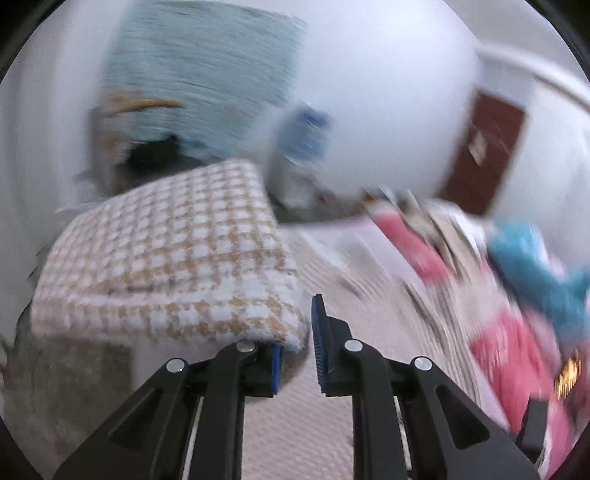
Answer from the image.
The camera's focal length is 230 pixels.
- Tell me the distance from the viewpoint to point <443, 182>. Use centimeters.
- Approximately 232 centimetres
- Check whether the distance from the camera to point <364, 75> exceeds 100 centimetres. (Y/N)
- Y
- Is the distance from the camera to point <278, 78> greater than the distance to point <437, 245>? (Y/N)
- Y
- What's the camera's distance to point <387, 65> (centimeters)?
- Approximately 128 centimetres
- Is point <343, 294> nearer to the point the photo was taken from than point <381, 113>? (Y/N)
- Y
